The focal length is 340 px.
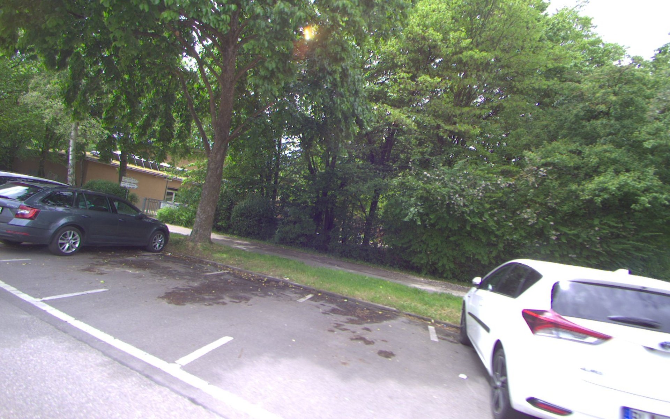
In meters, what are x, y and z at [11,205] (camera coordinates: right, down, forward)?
(-6.31, -0.25, 6.69)

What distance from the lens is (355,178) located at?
16.5m

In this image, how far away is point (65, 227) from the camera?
742 centimetres

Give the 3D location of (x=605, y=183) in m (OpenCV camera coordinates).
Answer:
(7.58, -0.97, 9.69)

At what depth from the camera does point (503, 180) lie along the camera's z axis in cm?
1131

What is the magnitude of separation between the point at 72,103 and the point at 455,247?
556 inches

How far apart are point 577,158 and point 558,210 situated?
1944mm

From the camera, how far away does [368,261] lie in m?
15.4

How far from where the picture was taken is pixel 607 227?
34.0 feet

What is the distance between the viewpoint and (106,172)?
101 feet

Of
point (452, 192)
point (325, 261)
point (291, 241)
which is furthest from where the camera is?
point (291, 241)

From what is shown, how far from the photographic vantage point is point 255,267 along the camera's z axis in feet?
31.3

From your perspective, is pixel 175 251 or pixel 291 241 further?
pixel 291 241

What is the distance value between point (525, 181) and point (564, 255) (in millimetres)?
2759

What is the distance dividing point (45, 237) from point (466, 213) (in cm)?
1133

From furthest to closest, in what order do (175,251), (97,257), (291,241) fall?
(291,241), (175,251), (97,257)

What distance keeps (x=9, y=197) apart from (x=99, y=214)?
5.37 feet

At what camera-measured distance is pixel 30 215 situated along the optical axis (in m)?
6.81

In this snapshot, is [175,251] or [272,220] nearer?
[175,251]

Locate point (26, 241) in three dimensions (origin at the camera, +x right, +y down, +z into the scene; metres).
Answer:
(-6.09, 0.43, 6.77)

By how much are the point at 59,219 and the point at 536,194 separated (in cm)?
1280

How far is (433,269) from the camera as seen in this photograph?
13345mm

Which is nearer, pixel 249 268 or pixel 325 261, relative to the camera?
pixel 249 268
